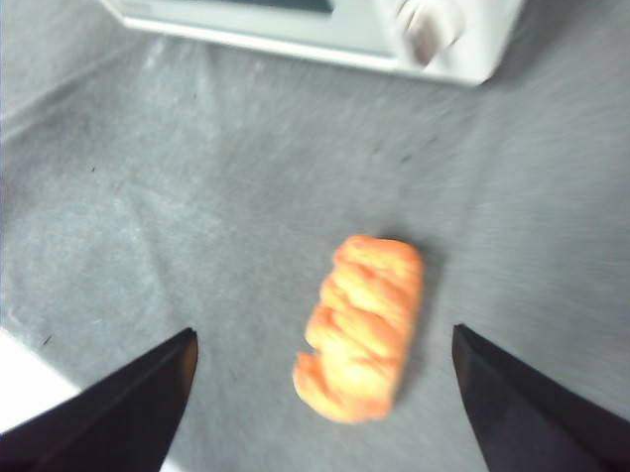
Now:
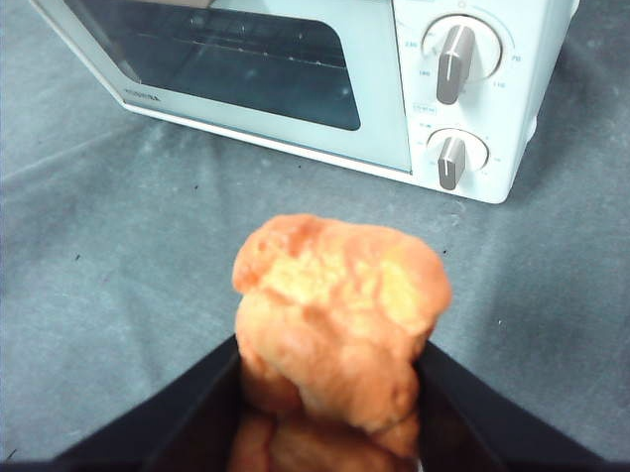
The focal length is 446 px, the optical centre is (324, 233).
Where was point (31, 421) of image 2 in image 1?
[61, 313]
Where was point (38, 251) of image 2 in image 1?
[59, 166]
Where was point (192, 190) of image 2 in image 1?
[191, 100]
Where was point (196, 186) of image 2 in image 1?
[195, 96]
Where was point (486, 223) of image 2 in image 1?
[477, 107]
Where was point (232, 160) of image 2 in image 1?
[228, 66]
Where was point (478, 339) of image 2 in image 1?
[459, 223]
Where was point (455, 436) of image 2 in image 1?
on the gripper
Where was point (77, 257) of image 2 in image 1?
[93, 169]
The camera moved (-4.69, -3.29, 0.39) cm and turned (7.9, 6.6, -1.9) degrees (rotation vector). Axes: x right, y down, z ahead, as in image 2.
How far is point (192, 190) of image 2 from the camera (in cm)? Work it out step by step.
Same point in image 1: (191, 100)
Lens distortion: small
Corrected for the turn = (191, 100) rotated by (-7.9, -6.6, 1.9) degrees = (142, 156)
Shift in x = 142 - 192 = -50 px
Pixels from centre = 142 - 324 = -182 px
Depth = (focal length × move right - pixels from centre × move ahead) / shift = (446 × (-4.69) - (-182) × 0.39) / (-50) = (-2091.74 - (-70.98)) / (-50) = -2020.76 / (-50) = 40.4 cm
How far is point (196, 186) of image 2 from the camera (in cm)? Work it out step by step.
Same point in image 1: (195, 96)
Lens distortion: small
Corrected for the turn = (195, 96) rotated by (-7.9, -6.6, 1.9) degrees = (146, 152)
Shift in x = 146 - 196 = -50 px
Pixels from centre = 146 - 324 = -178 px
Depth = (focal length × move right - pixels from centre × move ahead) / shift = (446 × (-4.69) - (-178) × 0.39) / (-50) = (-2091.74 - (-69.42)) / (-50) = -2022.32 / (-50) = 40.4 cm
